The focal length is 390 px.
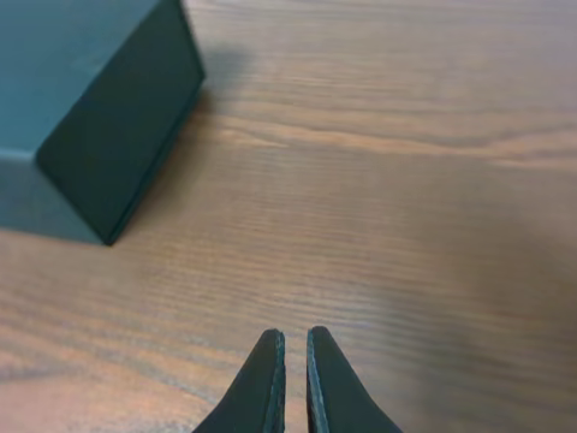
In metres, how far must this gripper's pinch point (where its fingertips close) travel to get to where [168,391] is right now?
0.121

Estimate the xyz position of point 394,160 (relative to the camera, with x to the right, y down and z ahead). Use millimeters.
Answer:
(73, -38, 267)

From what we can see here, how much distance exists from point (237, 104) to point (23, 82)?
15.1 centimetres

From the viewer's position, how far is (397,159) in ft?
0.878

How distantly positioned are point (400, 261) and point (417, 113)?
0.433 ft

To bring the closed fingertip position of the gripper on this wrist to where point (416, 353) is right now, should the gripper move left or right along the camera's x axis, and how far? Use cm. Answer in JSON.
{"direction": "right", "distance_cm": 6.2}

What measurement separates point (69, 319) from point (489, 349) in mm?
222

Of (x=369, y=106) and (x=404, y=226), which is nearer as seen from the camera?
(x=404, y=226)

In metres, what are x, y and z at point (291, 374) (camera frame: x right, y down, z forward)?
(0.002, 0.076, 0.188)

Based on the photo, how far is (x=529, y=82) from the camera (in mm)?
304

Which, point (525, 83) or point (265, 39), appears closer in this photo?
point (525, 83)

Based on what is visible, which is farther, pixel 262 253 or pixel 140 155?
pixel 140 155

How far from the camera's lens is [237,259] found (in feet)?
0.760

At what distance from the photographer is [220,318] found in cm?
20.9

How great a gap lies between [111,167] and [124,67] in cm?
6.2

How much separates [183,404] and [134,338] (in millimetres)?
46

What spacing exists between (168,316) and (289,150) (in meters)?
0.140

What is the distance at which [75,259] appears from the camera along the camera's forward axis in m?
0.242

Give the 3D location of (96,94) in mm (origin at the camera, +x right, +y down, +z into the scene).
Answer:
(-108, -69, 218)

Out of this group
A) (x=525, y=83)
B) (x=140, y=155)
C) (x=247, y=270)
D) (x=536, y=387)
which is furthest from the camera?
(x=525, y=83)

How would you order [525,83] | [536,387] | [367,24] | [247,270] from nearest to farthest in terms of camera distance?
[536,387]
[247,270]
[525,83]
[367,24]

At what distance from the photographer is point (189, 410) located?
7.18 inches

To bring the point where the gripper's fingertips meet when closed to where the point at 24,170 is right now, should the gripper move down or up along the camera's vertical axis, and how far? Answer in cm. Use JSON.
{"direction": "up", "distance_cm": 5.7}

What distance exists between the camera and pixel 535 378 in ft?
0.578

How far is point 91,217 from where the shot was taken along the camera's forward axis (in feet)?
0.744

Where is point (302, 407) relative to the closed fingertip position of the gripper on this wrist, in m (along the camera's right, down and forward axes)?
(0.006, 0.053, 0.084)

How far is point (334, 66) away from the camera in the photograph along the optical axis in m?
0.343
